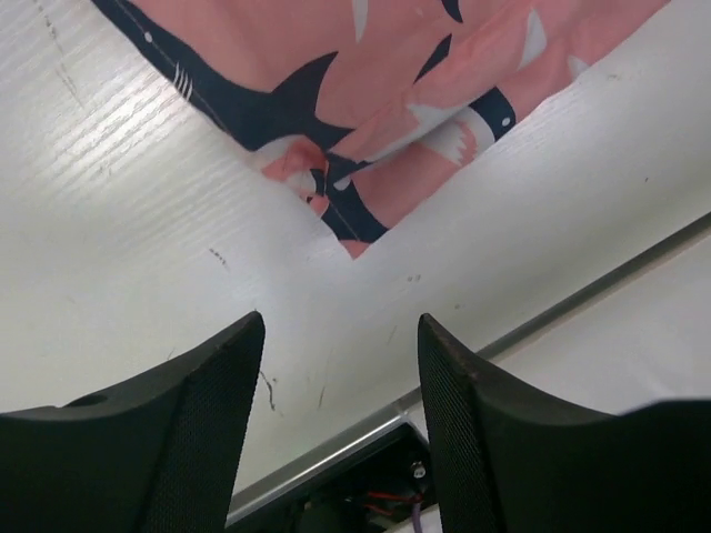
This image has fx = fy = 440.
camera distance: the shorts at [367, 100] less than the surface at [418, 209]? Yes.
camera distance: the surface at [74, 109] less than the surface at [174, 442]? No.
camera distance: the surface at [273, 464] less than the surface at [274, 138]? No.
Tell me the distance from the camera to the surface at [70, 137]. Roughly is fine. Answer in a sentence. Looking through the camera, the surface at [70, 137] is about 0.21m away.
Give the depth of the surface at [253, 177] relative to the camera. Roughly is fine. Answer in a sentence. Seen from the camera, the surface at [253, 177] lies at a depth of 0.23m.
In the actual world, the surface at [273, 464] is how far from the shorts at [367, 100]? Roughly is fine. Answer in a sentence. A string stretched from the surface at [273, 464] to the shorts at [367, 100] would measure 0.27m.
